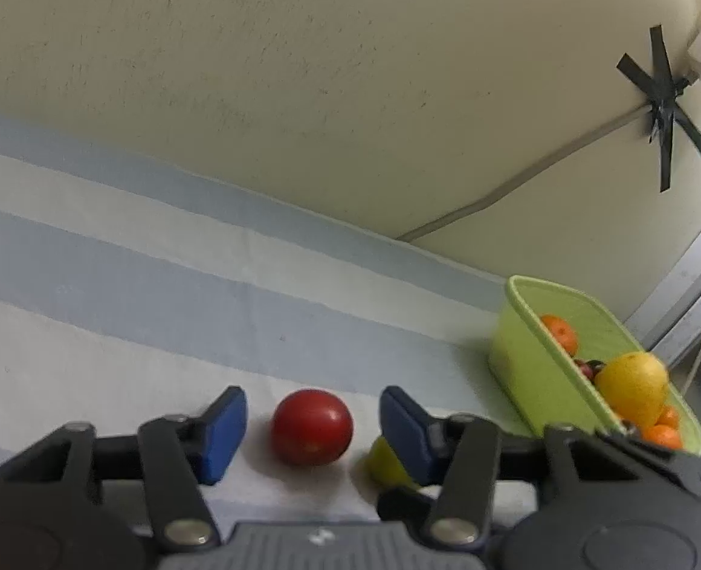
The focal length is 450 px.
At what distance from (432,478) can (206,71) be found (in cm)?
28.4

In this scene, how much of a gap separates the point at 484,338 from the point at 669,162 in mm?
344

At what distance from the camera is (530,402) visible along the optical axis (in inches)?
10.04

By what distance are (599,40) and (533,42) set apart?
74 mm

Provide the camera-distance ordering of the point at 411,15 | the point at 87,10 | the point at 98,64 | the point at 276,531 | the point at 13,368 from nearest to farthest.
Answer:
the point at 276,531 → the point at 13,368 → the point at 87,10 → the point at 98,64 → the point at 411,15

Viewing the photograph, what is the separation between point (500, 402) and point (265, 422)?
0.16 m

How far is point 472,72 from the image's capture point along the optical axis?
318mm

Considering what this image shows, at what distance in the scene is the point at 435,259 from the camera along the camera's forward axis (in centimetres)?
40.8

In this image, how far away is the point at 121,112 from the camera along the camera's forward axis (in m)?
0.27

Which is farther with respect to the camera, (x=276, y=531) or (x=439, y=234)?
(x=439, y=234)

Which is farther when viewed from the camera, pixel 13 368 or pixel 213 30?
pixel 213 30

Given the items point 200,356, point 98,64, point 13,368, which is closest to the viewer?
point 13,368

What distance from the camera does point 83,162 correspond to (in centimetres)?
24.6

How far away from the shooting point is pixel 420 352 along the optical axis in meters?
0.26

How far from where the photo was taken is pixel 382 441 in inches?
6.58

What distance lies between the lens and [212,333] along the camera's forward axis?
0.633 feet

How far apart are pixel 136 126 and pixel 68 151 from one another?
5.5cm

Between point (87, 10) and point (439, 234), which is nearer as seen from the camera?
point (87, 10)

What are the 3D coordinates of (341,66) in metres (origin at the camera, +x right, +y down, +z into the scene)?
(-0.005, -0.155, 0.295)

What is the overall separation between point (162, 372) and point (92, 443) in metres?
0.08

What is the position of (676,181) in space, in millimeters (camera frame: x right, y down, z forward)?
(407, -129, 443)

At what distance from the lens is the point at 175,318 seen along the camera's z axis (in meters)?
0.19

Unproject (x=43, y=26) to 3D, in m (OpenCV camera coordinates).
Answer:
(-0.202, -0.177, 0.214)
